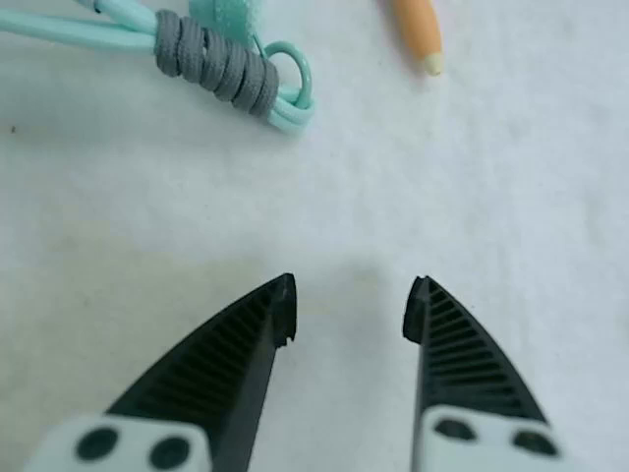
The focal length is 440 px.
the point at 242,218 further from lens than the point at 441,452 Yes
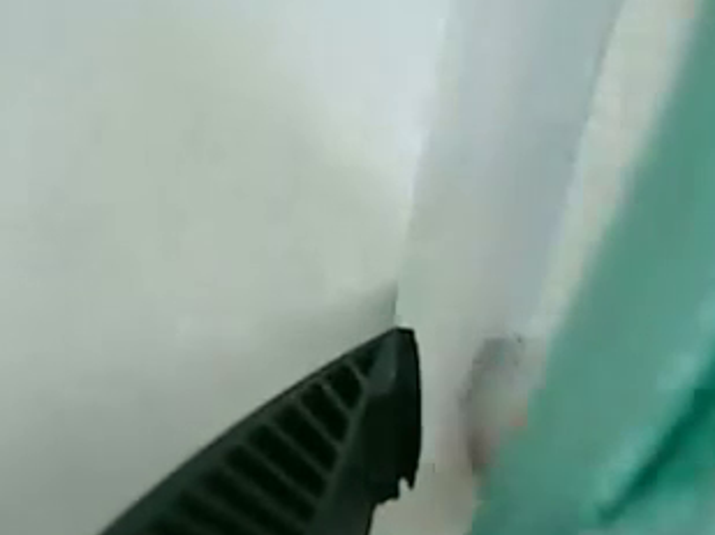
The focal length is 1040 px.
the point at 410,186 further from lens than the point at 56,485 Yes
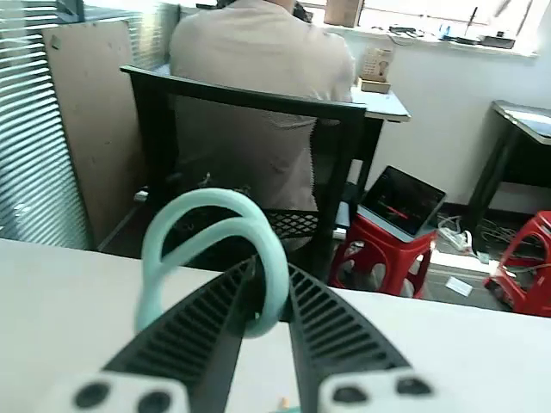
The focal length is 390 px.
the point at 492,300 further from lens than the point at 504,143 No
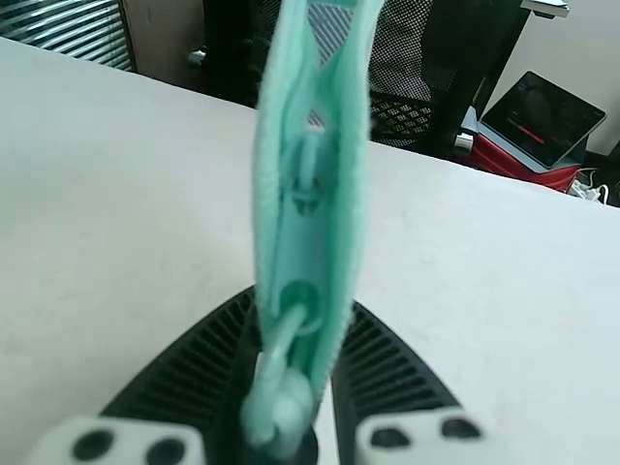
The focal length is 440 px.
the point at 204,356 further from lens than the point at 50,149 No
